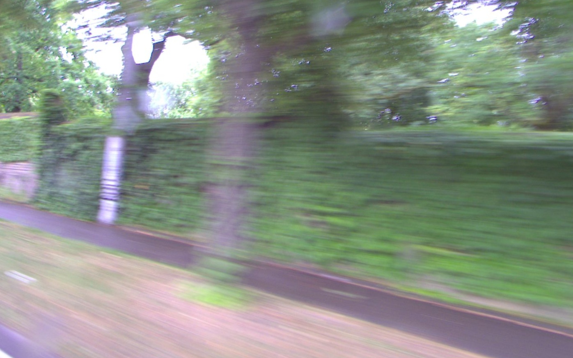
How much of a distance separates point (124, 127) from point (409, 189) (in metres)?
6.69

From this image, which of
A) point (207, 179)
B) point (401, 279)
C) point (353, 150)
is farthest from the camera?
point (207, 179)

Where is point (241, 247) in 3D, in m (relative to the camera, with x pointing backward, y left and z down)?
(-4.34, 0.49, 0.72)

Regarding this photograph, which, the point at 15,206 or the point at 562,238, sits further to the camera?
the point at 15,206

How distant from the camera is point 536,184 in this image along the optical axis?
567cm

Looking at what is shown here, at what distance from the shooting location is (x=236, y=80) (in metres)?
4.31

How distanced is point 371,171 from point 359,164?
24cm

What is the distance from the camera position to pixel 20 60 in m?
28.1

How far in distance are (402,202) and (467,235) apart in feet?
3.55

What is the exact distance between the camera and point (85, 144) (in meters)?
10.8

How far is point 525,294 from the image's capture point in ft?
18.5

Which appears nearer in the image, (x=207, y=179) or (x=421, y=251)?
(x=421, y=251)

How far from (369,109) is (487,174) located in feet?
7.92

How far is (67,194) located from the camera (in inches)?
414

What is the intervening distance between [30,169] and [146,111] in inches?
152

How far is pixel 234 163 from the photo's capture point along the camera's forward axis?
13.9 ft

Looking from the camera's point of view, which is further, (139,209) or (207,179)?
(139,209)

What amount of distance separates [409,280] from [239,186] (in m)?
3.68

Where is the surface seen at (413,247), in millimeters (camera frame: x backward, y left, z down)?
(-6344, -1987, 1042)

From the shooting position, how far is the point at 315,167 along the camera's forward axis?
7.15 meters

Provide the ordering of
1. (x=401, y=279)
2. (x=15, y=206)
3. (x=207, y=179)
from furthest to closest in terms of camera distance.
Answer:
(x=15, y=206)
(x=207, y=179)
(x=401, y=279)

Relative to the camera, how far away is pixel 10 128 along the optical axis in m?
12.7

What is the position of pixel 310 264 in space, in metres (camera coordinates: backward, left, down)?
(-7.08, -0.43, 1.46)
